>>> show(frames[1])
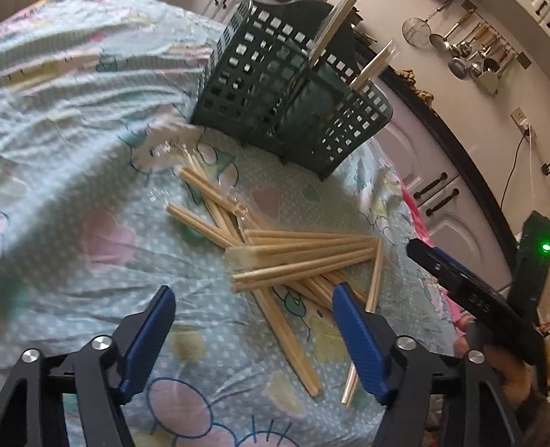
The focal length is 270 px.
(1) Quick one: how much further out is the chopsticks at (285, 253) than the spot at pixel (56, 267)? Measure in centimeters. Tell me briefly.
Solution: Just about 7.5 cm.
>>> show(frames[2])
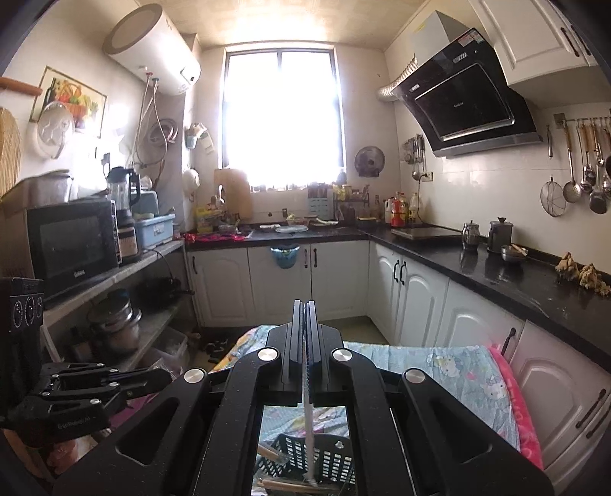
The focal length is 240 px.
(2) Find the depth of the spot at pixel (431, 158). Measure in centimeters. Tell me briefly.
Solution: About 151.5 cm from the camera.
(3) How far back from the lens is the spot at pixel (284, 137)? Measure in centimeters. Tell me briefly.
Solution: 193.9 cm, roughly.
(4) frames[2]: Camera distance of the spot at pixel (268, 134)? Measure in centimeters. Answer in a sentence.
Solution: I'd say 192.2 cm.
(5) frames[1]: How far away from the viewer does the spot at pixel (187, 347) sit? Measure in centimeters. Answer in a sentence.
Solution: That's 11.7 cm.
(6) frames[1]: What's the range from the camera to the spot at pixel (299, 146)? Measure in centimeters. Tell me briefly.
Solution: Roughly 26.8 cm.
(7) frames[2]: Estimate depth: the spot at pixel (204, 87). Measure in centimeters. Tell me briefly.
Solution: Looks like 168.0 cm.
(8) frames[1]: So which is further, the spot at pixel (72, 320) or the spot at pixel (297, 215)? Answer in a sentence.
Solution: That would be the spot at pixel (297, 215).
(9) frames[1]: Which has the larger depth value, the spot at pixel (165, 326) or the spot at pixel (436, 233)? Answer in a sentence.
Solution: The spot at pixel (436, 233) is further away.
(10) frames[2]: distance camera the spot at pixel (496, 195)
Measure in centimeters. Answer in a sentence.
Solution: I'd say 94.2 cm.
